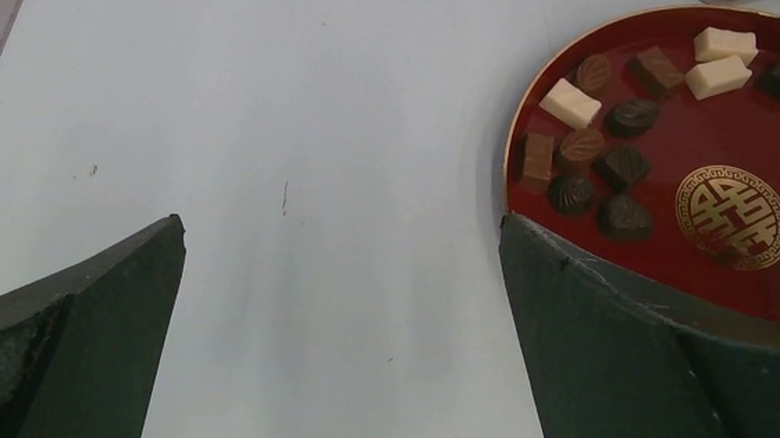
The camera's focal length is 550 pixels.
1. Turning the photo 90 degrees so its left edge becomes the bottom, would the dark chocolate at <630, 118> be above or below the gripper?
Above.
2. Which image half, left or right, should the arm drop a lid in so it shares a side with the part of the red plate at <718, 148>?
Right.
